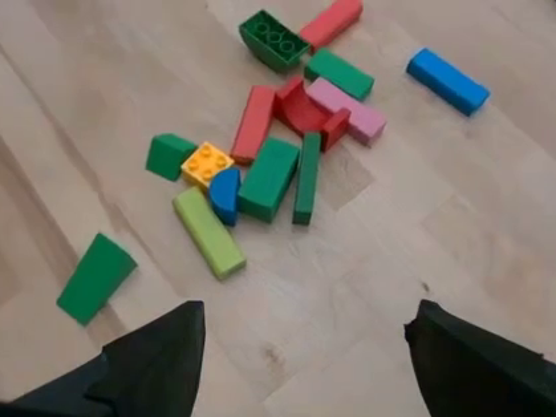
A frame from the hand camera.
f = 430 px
Operator: If the robot picked up the green block at [106, 264], would it need to carry it left or right to reach the yellow studded square at [210, 160]?
Robot: right
Operator: The yellow studded square at [210, 160] is fixed in place; which horizontal direction should the blue block at [431, 71] be shifted to reach it?
Robot: left
Operator: Is the blue block at [431, 71] too wide to fit between the fingers when they open to 12 mm? (Y/N)
Robot: Y
Operator: Is the green block at [106, 264] too wide for the fingers, given they open to 70 mm? (Y/N)
Robot: N
Operator: Toward the yellow studded square at [210, 160] in the image: is the green block at [106, 264] moved up or down?
Robot: up
